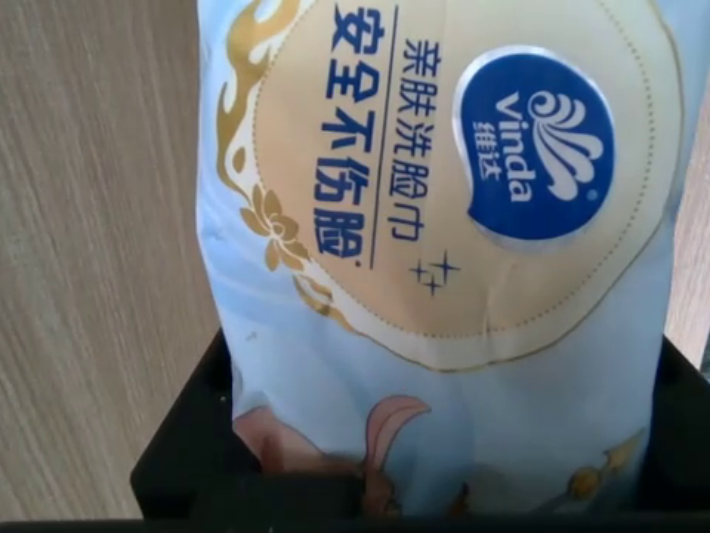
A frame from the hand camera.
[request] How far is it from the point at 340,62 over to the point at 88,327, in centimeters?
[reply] They're about 24cm apart.
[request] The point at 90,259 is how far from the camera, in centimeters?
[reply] Approximately 25cm.
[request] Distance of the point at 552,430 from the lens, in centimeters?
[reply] It's roughly 7cm from the lens.
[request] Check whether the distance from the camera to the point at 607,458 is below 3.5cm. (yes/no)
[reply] No
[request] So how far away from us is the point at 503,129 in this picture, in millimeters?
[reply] 62mm.
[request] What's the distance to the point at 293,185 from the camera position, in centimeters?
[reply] Its depth is about 7cm.
